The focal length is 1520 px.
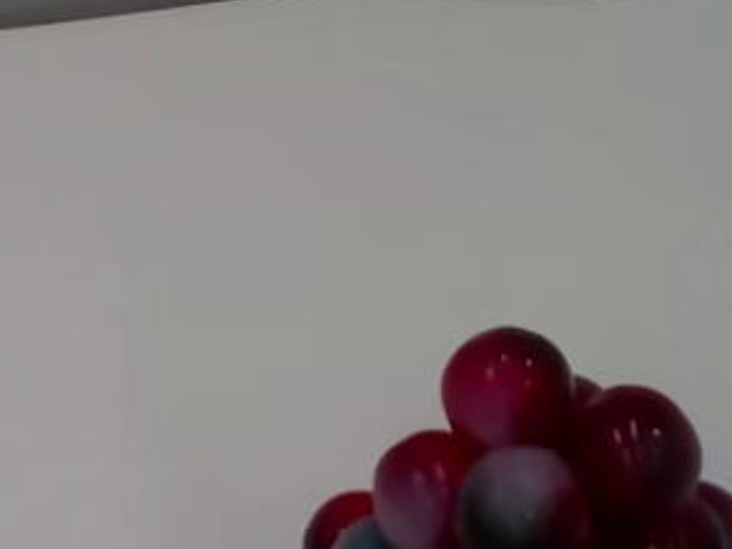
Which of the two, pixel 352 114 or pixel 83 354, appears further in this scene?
pixel 352 114

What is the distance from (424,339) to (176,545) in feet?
0.242

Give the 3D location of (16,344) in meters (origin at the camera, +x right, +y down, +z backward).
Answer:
(-0.076, 0.015, -0.332)

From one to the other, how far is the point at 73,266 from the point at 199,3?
0.356ft

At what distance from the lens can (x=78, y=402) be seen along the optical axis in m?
0.316

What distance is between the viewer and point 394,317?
332 millimetres

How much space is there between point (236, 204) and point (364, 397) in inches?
3.01

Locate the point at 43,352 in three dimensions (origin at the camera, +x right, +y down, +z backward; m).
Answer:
(-0.070, 0.017, -0.330)

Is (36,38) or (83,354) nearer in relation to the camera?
(83,354)

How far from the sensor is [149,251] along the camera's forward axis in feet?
1.164

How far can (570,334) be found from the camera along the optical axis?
32.4 centimetres

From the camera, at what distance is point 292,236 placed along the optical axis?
1.171 feet

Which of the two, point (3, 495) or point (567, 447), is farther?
point (3, 495)

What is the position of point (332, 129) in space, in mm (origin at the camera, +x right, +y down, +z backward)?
(-9, -37, -391)

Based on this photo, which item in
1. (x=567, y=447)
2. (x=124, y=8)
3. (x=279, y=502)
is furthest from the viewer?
(x=124, y=8)

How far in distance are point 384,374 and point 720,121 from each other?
12.1 centimetres

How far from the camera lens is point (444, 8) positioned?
434 millimetres

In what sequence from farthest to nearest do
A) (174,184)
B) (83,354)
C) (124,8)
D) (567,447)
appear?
(124,8), (174,184), (83,354), (567,447)

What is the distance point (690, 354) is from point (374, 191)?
90 millimetres

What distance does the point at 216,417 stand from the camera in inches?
12.21

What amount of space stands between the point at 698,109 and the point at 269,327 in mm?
130

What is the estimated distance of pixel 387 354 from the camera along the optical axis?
0.322 metres

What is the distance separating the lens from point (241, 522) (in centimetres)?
28.6
